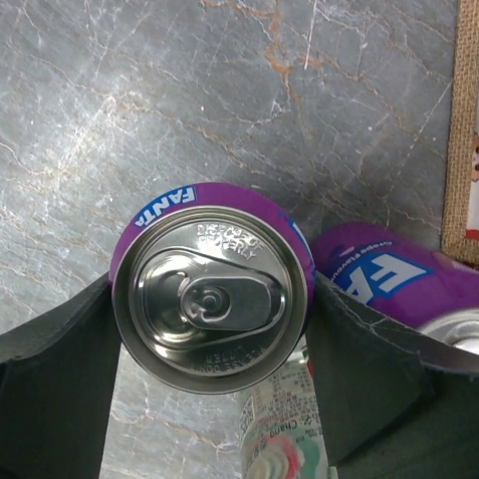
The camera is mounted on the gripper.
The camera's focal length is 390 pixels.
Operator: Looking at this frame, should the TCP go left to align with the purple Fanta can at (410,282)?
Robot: No.
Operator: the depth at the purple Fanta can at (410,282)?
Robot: 12.0 cm.
